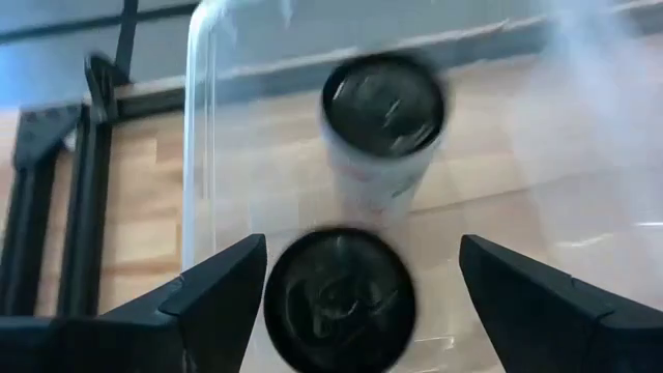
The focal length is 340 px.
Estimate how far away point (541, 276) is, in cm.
7.5
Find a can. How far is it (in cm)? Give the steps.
Location: (383, 107)
Opposite edges: (325, 138), (440, 138)
Apparent size = 440 - 325 = 115 px
Physical size ~ 4.8 cm
Depth = focal length * physical size / apparent size = 340 * 4.8 / 115 = 14.2 cm
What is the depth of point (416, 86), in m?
0.145
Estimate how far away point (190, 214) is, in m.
0.157
